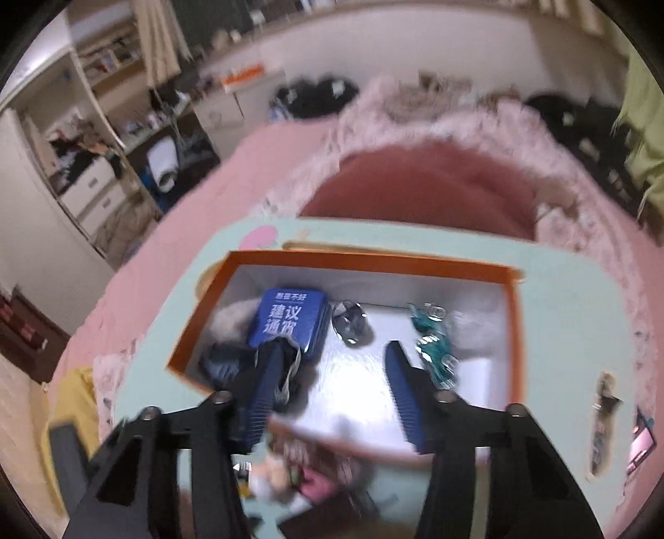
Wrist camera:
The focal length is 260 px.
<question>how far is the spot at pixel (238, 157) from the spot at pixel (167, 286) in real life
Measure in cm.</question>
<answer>about 70.8 cm</answer>
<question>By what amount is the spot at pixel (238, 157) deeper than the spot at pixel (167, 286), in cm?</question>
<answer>about 42.5 cm</answer>
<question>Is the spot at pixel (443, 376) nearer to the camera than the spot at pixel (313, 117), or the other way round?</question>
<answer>the spot at pixel (443, 376)</answer>
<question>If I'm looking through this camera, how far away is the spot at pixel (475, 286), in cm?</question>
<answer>about 17.0 cm</answer>
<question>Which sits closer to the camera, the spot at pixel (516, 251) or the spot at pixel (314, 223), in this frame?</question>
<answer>the spot at pixel (516, 251)</answer>
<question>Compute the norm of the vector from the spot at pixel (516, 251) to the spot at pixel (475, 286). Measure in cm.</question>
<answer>about 11.8 cm</answer>
